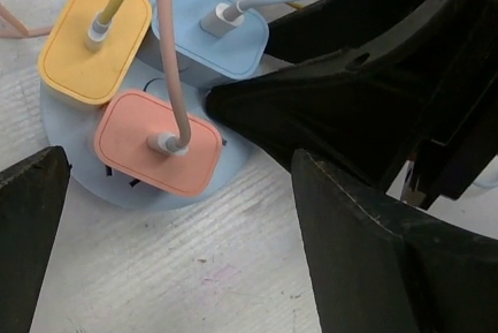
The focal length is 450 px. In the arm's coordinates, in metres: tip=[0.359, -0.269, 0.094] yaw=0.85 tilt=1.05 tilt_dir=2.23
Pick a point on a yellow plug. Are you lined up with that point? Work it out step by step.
Yellow plug: pixel (89, 75)
Going straight down, the gripper lands at: (174, 160)
Offset right in the picture ≈ -0.029 m
Offset up in the picture ≈ 0.027 m
Picture right, in the arm's axes = (cos(yaw), sin(yaw)) = (cos(0.85), sin(0.85)) = (0.660, 0.751)
Picture up, in the arm's axes = (-sin(yaw), cos(yaw)) = (-0.751, 0.660)
Move = offset right × picture right + offset up × picture up = -0.029 × (0.660, 0.751) + 0.027 × (-0.751, 0.660) = (-0.039, -0.004) m
Goal = tip + move = (0.359, -0.269) + (-0.039, -0.004) = (0.320, -0.273) m
Length of the move = √((-0.039)² + (-0.004)²) = 0.039 m
Lined up (within 0.02 m)? 0.039 ≥ 0.02, so no
